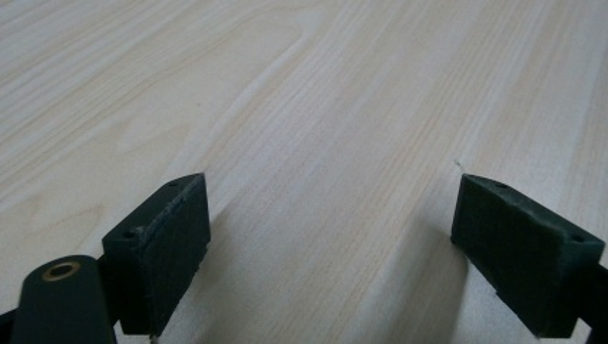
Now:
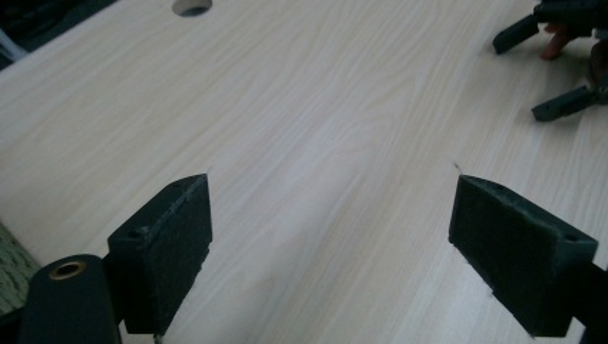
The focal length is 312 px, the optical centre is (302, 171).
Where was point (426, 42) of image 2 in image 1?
out of view
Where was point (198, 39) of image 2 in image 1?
out of view
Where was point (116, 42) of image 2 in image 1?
out of view
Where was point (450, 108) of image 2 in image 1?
out of view
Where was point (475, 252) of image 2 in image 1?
on the gripper
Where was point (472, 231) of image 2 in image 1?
on the gripper
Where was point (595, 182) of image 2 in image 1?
out of view
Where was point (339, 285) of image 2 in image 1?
[234, 225]
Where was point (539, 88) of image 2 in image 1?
out of view
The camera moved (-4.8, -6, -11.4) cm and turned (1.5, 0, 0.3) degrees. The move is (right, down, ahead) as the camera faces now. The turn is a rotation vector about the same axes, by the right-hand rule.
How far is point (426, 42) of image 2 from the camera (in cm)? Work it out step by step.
Same point in image 1: out of view, so can't triangulate
Estimated depth ≈ 34.8 cm
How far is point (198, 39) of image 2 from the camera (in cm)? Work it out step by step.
Same point in image 1: out of view, so can't triangulate
Estimated depth ≈ 34.9 cm
